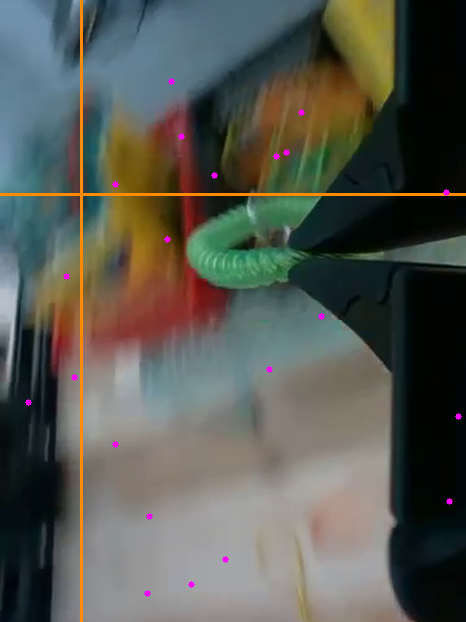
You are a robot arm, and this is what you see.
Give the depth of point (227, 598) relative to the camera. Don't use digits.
thirty-six centimetres

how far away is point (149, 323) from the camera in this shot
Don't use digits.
twenty-five centimetres

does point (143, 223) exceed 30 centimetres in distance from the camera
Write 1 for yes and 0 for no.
0

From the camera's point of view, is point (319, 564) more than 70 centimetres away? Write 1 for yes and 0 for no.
0

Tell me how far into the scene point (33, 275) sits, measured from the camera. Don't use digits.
twenty-three centimetres

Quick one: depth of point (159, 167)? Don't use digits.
twenty-seven centimetres

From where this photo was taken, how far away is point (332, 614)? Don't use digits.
thirty-two centimetres

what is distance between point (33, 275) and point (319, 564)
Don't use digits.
thirty centimetres

